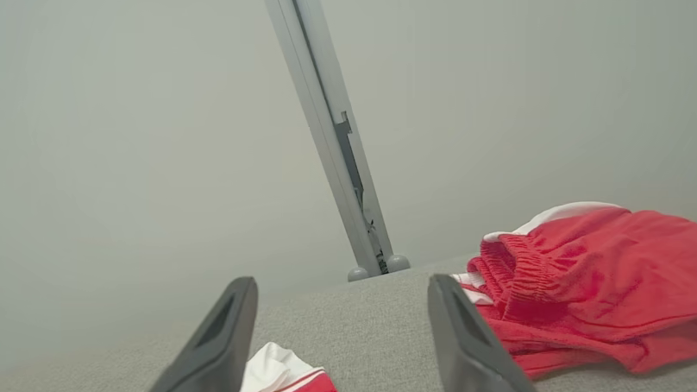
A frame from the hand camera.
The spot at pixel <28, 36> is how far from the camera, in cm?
roughly 64.3 centimetres
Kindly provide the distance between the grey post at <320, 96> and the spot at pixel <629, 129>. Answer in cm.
roughly 46.3 centimetres
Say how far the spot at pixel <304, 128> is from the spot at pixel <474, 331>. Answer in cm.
roughly 60.6 centimetres
